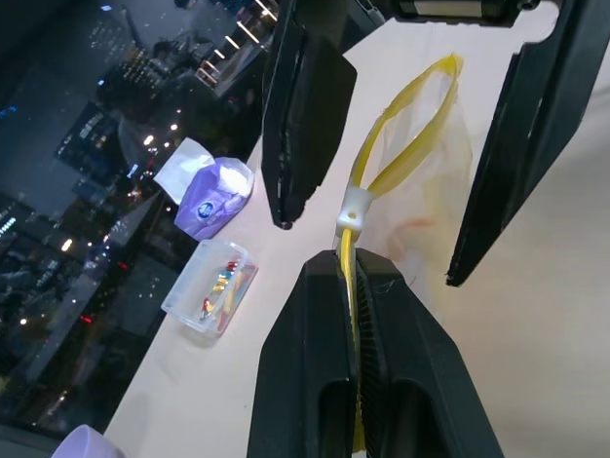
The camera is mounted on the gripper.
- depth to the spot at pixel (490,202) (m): 0.088
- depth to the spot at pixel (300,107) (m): 0.103
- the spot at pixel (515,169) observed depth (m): 0.085
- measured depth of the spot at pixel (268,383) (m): 0.061
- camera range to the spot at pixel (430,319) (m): 0.070
